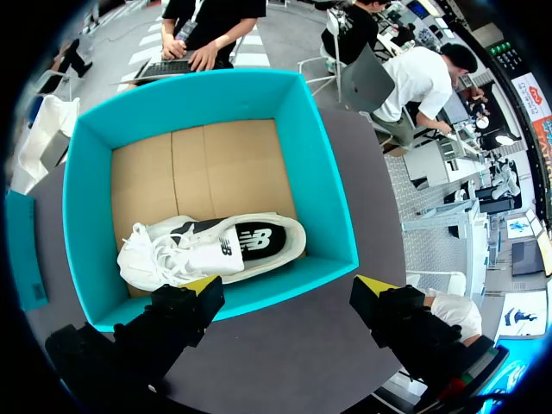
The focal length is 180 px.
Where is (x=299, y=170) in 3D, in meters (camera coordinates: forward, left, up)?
(0.296, -0.018, 0.070)

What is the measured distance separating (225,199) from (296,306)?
0.239 metres

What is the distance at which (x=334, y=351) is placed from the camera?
13.20 inches

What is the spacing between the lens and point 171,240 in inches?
7.62

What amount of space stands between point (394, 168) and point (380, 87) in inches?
47.19

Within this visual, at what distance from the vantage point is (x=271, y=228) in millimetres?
271

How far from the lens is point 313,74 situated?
1479 mm

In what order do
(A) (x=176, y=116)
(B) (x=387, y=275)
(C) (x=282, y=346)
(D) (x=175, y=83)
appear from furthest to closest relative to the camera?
1. (B) (x=387, y=275)
2. (C) (x=282, y=346)
3. (A) (x=176, y=116)
4. (D) (x=175, y=83)

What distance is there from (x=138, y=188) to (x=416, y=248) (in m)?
2.242

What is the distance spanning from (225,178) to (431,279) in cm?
268.2

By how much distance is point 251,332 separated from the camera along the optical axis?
0.282 metres

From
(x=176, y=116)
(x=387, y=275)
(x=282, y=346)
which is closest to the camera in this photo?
(x=176, y=116)

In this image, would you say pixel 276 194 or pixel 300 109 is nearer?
pixel 300 109

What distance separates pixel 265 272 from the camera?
0.270m

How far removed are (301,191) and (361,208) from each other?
186 mm

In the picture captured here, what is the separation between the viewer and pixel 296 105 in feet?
0.833

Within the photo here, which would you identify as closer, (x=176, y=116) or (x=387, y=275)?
(x=176, y=116)

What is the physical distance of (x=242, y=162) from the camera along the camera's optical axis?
1.029 feet

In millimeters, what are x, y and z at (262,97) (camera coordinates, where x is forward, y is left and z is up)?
(263, 44, 197)

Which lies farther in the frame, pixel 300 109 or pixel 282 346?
pixel 282 346

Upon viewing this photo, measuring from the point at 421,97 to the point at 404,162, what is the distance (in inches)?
48.04

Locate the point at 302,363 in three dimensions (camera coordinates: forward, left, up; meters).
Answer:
(0.305, -0.031, -0.343)

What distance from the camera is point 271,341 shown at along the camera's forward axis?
292 millimetres
